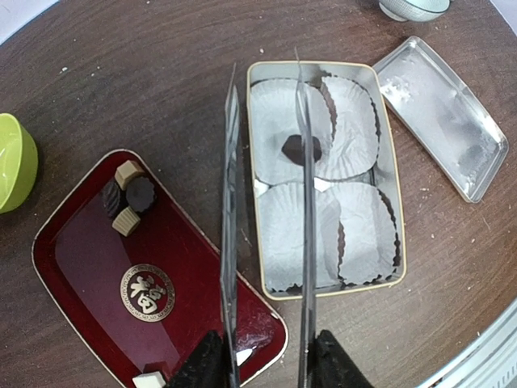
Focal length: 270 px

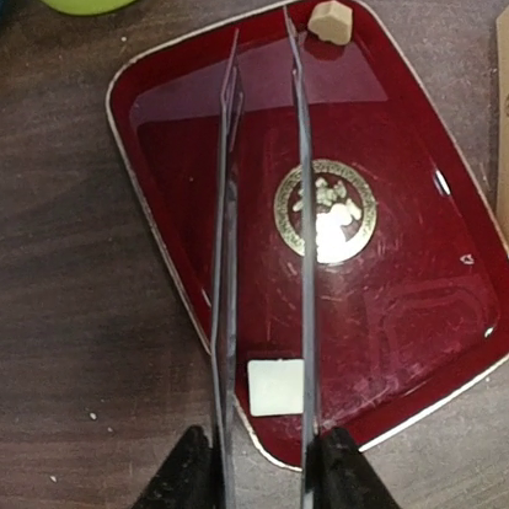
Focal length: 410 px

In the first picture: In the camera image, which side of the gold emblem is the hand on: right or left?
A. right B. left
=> A. right
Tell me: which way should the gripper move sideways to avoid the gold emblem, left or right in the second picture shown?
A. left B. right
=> A. left
